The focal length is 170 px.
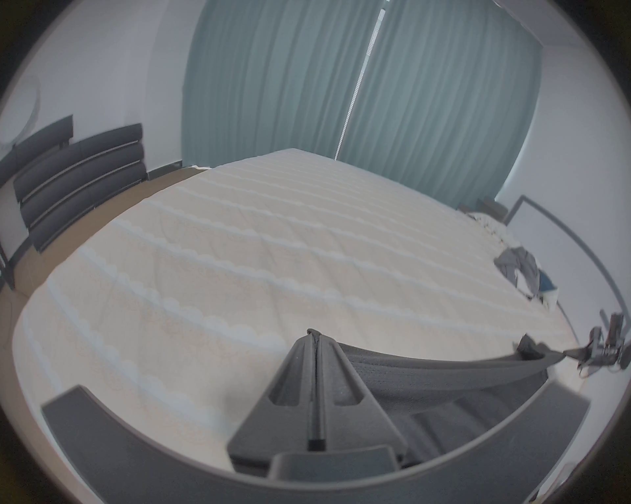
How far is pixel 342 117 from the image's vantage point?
44.80 inches

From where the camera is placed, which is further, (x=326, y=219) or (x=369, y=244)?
(x=326, y=219)

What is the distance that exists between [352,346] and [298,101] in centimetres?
164.2

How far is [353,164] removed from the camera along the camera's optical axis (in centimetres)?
135.5

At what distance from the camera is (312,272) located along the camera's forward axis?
22.8 centimetres

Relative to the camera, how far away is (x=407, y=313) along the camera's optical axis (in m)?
0.21

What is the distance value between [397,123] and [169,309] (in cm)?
165.1

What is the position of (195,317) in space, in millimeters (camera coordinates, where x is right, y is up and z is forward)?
(-118, -64, 141)

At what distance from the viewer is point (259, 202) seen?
347 mm

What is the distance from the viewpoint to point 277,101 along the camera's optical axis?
1.12 metres

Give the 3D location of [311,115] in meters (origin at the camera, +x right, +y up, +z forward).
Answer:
(-0.031, 1.123, 1.169)

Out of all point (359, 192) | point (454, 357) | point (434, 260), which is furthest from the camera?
point (359, 192)

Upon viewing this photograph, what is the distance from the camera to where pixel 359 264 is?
26.6cm

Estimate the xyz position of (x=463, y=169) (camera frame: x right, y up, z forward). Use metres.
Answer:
(1.382, 0.767, 1.164)

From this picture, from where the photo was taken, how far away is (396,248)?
0.34 m

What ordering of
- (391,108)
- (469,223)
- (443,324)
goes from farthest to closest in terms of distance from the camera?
(391,108) > (469,223) > (443,324)

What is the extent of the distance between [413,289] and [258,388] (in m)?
0.26

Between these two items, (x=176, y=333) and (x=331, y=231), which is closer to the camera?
(x=176, y=333)

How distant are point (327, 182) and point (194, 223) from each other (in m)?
0.46

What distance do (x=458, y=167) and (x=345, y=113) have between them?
112.6 centimetres

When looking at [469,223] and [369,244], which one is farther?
[469,223]

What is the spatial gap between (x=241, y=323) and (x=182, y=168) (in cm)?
236.8

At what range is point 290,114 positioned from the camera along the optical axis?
1.18 metres
